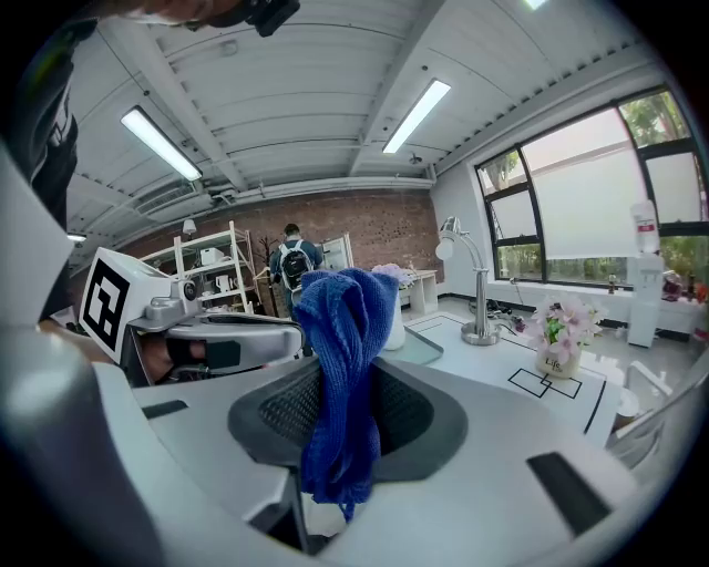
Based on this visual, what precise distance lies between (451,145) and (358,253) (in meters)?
2.662

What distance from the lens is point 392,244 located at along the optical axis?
3311 millimetres

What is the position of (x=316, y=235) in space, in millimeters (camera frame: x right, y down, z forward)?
(-664, -817, 2962)

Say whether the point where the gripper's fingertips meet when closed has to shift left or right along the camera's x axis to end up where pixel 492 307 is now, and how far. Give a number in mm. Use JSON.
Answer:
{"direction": "right", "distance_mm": 2272}

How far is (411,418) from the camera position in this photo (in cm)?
7.0

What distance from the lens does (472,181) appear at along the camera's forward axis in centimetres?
242.7

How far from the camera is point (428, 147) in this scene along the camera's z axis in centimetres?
236.6

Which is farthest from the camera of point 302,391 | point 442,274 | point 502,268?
point 442,274

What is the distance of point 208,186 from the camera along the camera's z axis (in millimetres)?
2053

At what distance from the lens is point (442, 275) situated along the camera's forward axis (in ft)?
11.927

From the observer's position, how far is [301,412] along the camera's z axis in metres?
0.074

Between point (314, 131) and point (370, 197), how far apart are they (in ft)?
5.523

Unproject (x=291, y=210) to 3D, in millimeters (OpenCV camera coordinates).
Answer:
(-1110, -1264, 2840)

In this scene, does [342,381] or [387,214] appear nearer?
[342,381]

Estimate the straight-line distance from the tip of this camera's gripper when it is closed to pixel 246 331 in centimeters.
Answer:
7.3

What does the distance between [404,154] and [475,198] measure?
152.8 cm

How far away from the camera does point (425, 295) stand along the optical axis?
3.092 m

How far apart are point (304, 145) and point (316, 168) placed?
2.238 feet

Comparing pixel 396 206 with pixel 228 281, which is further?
pixel 396 206

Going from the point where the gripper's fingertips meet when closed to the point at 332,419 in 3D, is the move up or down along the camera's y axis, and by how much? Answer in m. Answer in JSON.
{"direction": "down", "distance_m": 0.024}

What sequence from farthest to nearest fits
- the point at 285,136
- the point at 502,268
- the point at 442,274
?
the point at 442,274
the point at 502,268
the point at 285,136

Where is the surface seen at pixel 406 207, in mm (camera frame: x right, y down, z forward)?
(1143, -1560, 3356)

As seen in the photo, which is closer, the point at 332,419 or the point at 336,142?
the point at 332,419

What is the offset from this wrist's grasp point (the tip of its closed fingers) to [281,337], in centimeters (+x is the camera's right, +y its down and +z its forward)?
(-4.9, -0.8, 1.7)

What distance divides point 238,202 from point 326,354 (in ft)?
11.056

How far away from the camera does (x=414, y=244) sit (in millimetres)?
3429

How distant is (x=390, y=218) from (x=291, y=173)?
208.3cm
